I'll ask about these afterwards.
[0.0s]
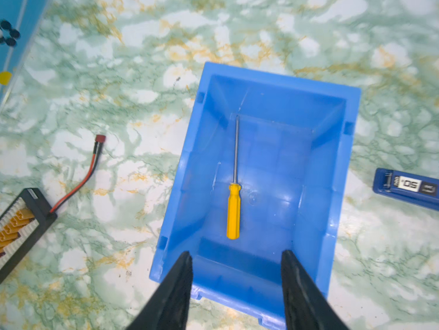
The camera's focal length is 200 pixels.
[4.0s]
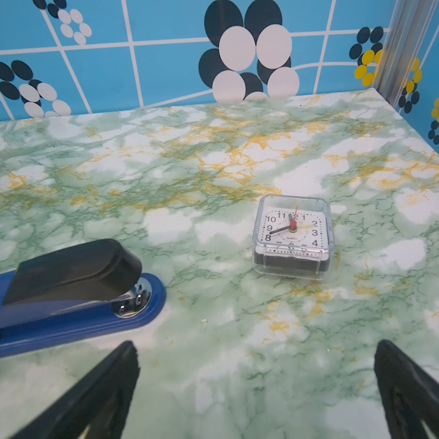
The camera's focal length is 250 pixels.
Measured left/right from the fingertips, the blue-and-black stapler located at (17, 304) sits 12.6 cm to the left.
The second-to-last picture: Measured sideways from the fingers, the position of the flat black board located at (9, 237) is 35.0 cm to the left.
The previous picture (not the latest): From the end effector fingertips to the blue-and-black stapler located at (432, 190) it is 26.1 cm.
